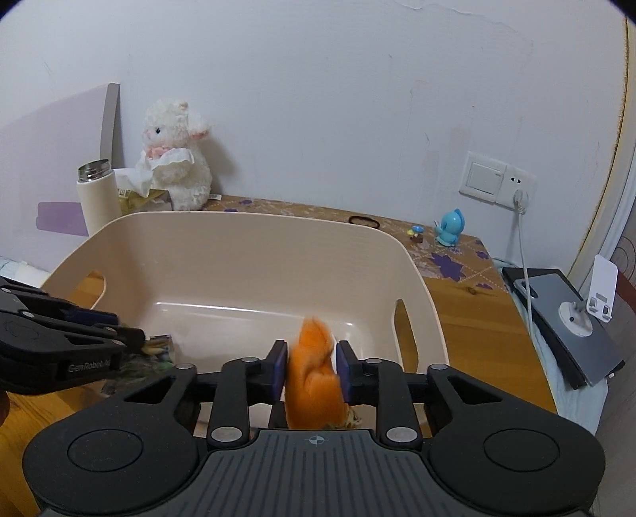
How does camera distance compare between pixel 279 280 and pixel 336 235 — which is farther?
pixel 279 280

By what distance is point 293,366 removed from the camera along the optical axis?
0.12 metres

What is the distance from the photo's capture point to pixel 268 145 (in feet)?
1.79

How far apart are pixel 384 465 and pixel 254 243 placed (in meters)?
0.26

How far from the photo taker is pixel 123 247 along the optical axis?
270mm

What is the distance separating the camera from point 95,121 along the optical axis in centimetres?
47.3

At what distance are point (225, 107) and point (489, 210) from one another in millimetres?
587

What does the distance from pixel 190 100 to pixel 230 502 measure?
66.6 centimetres

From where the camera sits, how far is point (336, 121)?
0.50 meters

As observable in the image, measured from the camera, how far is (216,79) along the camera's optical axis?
0.47 m

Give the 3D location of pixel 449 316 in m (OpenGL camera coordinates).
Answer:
(0.176, -0.050, -0.365)

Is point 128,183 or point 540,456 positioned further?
point 128,183

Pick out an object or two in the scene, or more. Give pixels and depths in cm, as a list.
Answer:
- orange plush (313,374): 11.7 cm

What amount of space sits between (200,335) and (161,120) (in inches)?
16.05

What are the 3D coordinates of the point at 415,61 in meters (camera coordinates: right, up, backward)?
(0.177, 0.388, -0.404)

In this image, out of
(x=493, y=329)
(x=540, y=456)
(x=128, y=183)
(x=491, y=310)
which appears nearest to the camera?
(x=540, y=456)

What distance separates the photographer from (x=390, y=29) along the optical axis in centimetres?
37.5

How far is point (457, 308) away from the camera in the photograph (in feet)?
1.24
